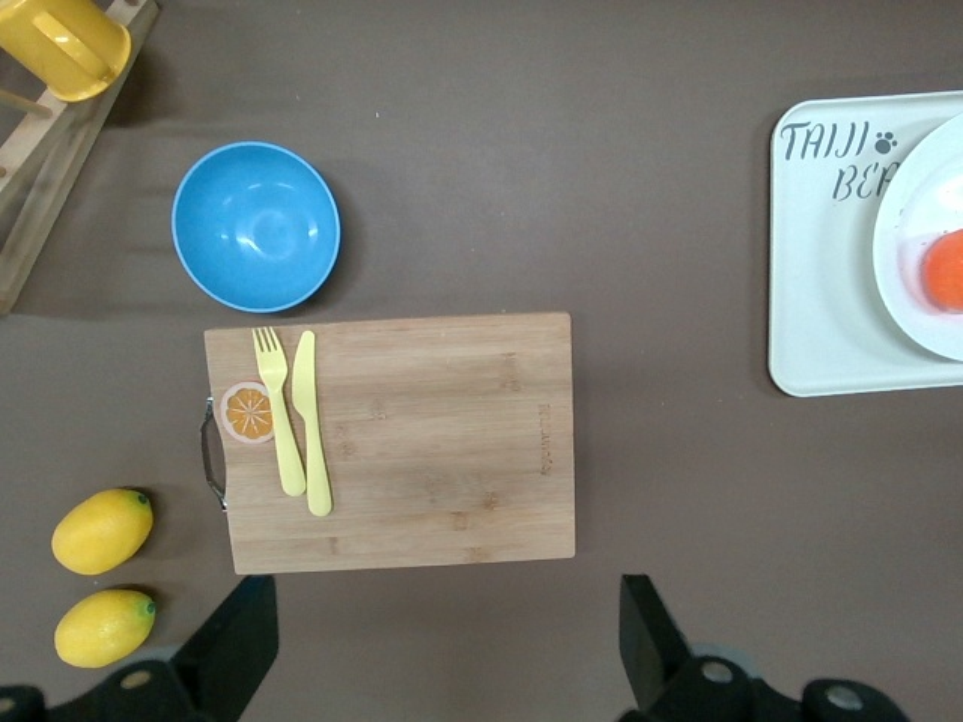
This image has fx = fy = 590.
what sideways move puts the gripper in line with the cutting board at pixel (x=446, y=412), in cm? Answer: About 2.7 centimetres left.
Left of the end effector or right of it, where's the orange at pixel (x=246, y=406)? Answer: For the orange at pixel (x=246, y=406), it's left.
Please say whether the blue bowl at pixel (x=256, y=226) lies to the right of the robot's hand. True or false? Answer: False
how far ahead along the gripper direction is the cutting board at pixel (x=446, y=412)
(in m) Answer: Roughly 0.372 metres ahead of the tips.
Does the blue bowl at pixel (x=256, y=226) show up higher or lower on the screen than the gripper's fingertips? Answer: In the image, the blue bowl at pixel (x=256, y=226) appears higher than the gripper's fingertips.
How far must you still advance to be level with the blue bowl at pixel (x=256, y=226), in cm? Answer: 35.2 centimetres forward.
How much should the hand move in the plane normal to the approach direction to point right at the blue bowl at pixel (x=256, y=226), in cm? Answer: Move 18.9 centimetres left and 15.4 centimetres up.
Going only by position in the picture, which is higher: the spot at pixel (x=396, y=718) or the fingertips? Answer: The fingertips are higher in the picture.
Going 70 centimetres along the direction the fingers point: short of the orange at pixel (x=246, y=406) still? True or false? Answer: False
